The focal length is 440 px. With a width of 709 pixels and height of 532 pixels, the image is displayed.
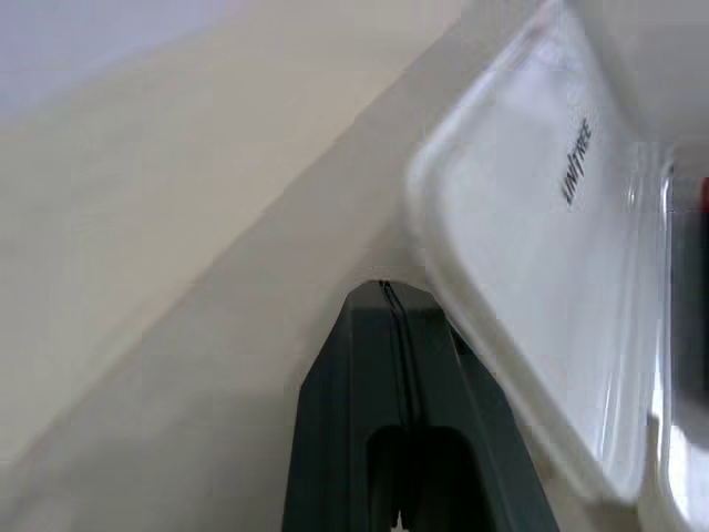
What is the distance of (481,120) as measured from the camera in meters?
0.095

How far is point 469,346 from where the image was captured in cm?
7.1

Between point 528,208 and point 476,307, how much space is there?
0.115 ft

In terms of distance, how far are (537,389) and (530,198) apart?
4.3 centimetres

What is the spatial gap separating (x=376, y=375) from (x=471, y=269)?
27 mm

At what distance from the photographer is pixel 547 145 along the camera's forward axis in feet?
0.377

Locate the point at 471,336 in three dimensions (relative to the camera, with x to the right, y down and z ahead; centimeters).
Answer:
(2.1, 1.2, 7.7)

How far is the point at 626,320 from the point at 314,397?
9.6cm

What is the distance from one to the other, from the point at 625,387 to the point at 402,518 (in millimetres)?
76

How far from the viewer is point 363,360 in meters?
0.063

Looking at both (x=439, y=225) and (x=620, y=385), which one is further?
(x=620, y=385)

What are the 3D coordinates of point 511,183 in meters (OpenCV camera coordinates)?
(0.035, -0.018, 0.095)

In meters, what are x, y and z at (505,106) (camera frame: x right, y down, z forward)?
(0.037, -0.039, 0.104)

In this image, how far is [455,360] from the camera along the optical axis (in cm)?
6.5

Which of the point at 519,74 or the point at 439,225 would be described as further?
the point at 519,74

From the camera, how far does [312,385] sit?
0.216ft

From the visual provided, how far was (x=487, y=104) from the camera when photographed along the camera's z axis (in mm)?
100

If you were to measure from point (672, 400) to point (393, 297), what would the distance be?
88mm

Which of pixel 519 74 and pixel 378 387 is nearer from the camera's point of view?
pixel 378 387

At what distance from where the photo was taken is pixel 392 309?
0.234ft

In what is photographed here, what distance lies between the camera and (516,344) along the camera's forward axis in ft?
0.261
